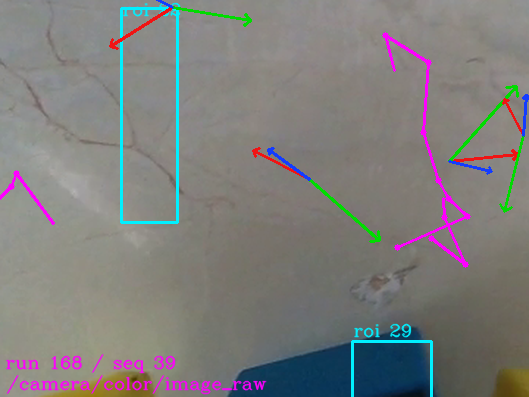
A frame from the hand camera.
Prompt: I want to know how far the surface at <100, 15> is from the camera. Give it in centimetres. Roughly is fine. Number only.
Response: 10

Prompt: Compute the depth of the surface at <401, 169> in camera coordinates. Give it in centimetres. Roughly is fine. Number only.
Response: 9

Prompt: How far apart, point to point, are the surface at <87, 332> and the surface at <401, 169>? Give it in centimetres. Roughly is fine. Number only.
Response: 6

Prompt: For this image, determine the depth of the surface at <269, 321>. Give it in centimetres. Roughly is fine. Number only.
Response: 10

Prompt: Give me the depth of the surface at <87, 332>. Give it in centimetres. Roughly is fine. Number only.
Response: 11

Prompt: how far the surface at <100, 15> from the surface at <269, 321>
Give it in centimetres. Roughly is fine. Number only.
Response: 6

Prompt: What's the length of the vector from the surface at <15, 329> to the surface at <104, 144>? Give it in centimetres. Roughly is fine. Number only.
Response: 4

